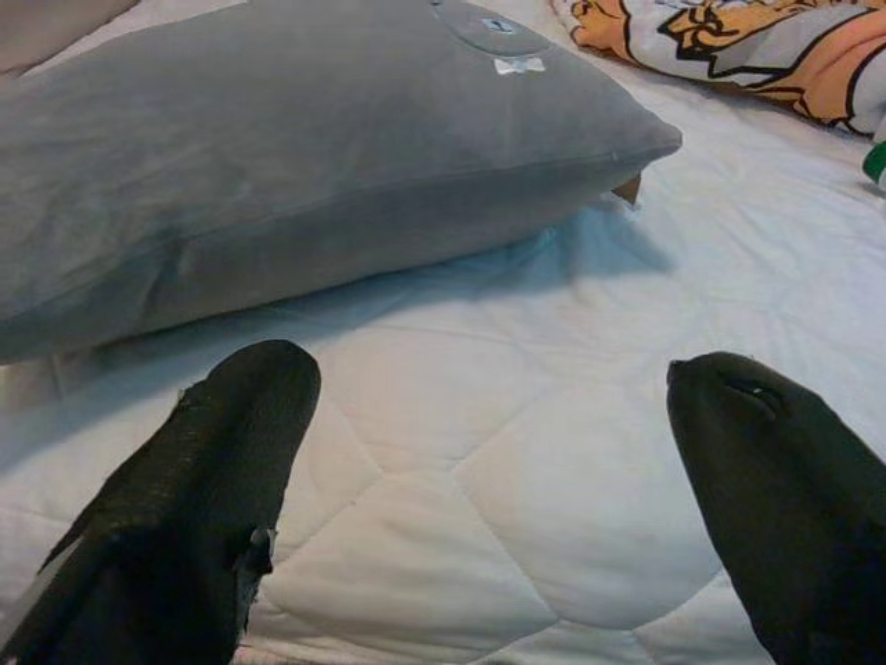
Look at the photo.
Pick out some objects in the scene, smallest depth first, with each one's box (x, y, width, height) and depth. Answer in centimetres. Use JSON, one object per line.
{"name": "gray pillow", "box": [0, 0, 680, 363], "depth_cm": 28.5}
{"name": "small brown object", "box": [612, 175, 29, 30], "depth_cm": 41.3}

